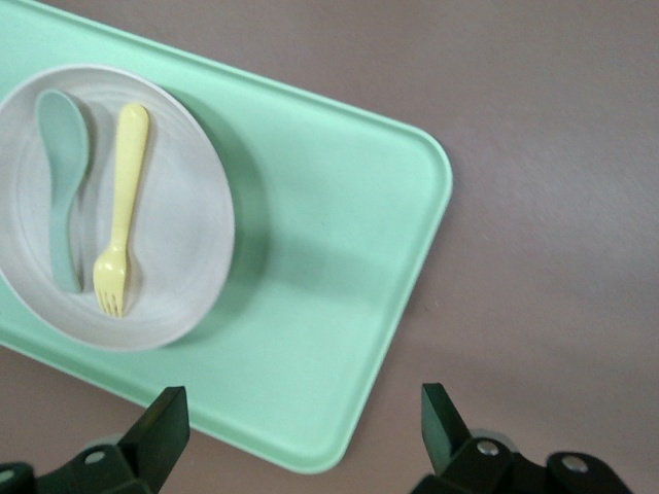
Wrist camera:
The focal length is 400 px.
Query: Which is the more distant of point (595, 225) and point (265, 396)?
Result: Point (265, 396)
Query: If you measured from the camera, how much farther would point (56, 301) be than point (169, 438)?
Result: 7.0in
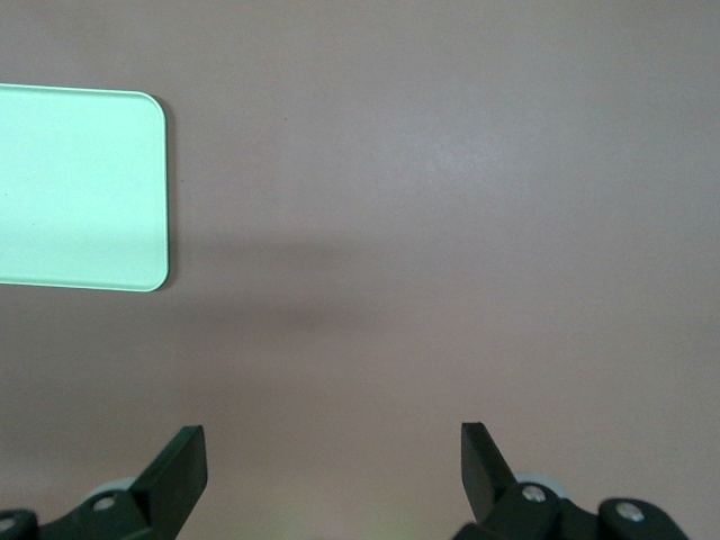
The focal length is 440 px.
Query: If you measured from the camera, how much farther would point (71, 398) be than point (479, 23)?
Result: 4.5in
